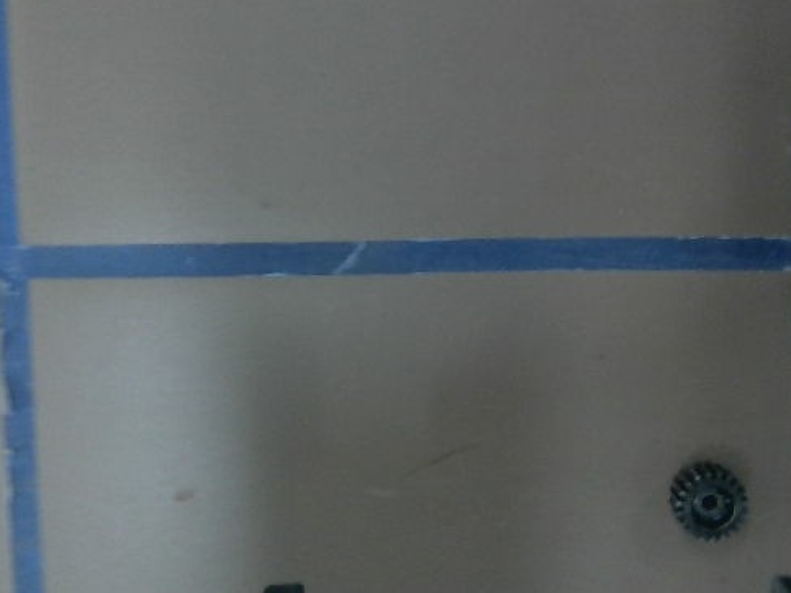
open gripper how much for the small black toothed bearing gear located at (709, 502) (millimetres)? Approximately 25 mm.
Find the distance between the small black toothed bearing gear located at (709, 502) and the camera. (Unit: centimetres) Approximately 23.6 cm.
